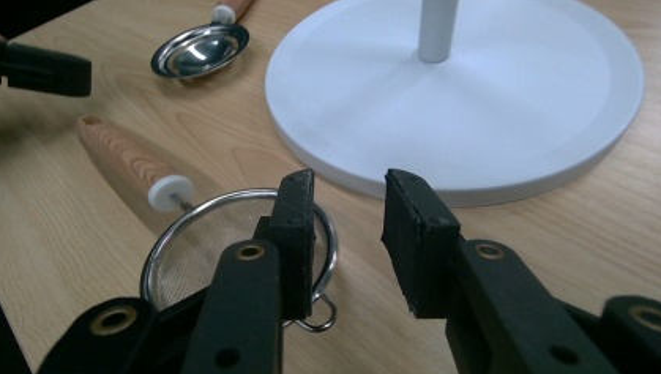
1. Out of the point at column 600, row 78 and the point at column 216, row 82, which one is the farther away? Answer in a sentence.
The point at column 216, row 82, it's more distant.
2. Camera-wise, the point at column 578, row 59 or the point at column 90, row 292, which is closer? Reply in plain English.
The point at column 90, row 292, by the look of it.
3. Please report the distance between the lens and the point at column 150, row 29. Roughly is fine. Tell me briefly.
Maybe 12 in.
